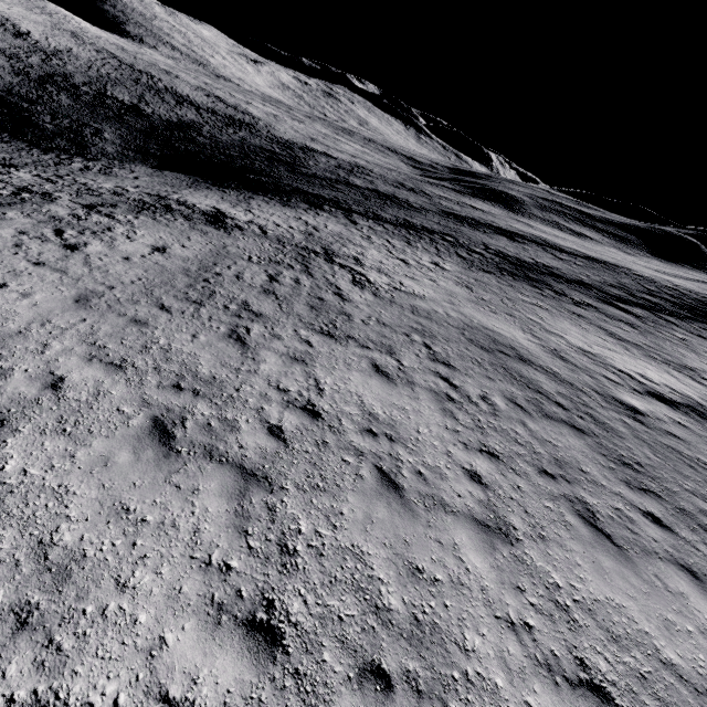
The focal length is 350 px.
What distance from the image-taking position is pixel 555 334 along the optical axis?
18469mm

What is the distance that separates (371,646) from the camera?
13.6ft

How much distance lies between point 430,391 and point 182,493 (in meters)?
6.66

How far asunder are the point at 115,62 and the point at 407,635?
376 ft

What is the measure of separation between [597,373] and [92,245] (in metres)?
20.8

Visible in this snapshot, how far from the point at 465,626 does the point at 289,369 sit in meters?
6.22

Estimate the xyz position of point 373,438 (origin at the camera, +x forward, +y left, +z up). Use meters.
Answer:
(7.48, -0.43, -1.79)

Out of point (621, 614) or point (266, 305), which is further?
point (266, 305)

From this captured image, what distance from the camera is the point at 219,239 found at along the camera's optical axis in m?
18.9

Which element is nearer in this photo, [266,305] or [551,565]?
[551,565]

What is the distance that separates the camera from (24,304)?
8539mm

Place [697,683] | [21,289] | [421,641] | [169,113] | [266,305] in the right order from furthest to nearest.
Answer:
[169,113] > [266,305] > [21,289] > [697,683] > [421,641]

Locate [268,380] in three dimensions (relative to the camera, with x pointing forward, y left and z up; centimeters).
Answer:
(832, 199, -64)

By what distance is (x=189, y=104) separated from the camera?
74.9 meters

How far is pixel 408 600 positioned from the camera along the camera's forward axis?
4719mm

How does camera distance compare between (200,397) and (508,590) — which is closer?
(508,590)

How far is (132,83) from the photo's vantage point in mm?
72000

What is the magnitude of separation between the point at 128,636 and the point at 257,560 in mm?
1478

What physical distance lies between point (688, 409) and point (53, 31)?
410 ft

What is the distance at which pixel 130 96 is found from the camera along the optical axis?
65750 millimetres

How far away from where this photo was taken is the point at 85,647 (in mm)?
3480

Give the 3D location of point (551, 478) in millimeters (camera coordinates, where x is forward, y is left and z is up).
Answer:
(7852, -4404, -2785)

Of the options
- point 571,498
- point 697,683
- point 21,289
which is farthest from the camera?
point 21,289
